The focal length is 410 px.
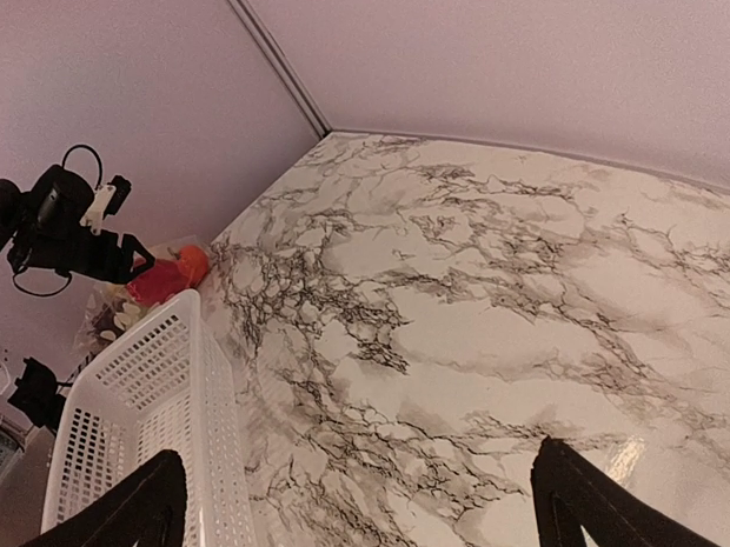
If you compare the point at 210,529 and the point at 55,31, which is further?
the point at 55,31

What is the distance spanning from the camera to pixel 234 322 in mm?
538

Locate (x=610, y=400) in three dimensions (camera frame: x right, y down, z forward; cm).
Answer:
(18.0, 9.3, 25.0)

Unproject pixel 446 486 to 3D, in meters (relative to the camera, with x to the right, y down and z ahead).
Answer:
(0.062, 0.158, 0.269)

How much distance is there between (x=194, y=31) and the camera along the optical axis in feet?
2.209

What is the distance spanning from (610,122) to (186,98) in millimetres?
745

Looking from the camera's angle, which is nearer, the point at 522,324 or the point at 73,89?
the point at 522,324

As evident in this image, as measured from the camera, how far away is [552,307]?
32.6cm

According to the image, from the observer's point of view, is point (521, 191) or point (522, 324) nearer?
point (522, 324)

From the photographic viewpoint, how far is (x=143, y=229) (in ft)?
2.440

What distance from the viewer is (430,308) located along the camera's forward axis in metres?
0.394

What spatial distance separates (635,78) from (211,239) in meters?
0.813

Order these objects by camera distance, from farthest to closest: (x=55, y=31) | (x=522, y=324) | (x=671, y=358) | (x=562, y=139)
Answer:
(x=55, y=31) → (x=562, y=139) → (x=522, y=324) → (x=671, y=358)

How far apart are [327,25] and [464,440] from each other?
65.4cm

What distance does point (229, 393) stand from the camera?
414 millimetres

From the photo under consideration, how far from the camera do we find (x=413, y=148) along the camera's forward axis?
2.048 feet

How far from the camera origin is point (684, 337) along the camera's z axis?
0.245 metres

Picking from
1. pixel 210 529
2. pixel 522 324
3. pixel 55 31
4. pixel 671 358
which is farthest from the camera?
pixel 55 31

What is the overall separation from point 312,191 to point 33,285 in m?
0.603

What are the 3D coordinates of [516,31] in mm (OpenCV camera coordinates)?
(174, -274, 382)

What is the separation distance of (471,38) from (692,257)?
35.7 cm

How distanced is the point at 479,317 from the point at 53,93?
2.633ft

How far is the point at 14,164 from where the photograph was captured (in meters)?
0.539
